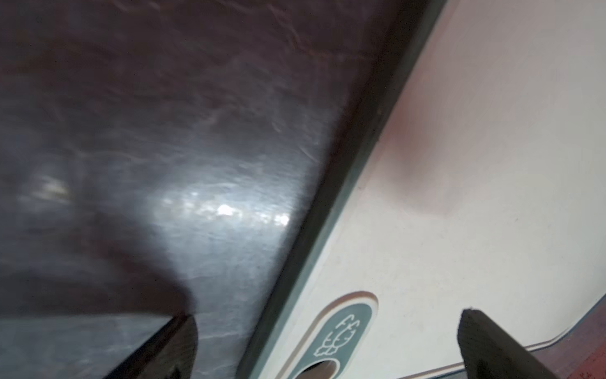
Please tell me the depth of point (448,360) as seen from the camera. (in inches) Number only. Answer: 8.3
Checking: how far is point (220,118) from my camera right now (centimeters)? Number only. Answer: 7.2
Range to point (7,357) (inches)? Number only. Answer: 3.6
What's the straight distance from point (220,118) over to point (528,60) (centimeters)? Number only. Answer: 10.2
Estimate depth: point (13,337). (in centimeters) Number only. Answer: 9.0
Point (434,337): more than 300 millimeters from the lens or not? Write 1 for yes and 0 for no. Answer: 0
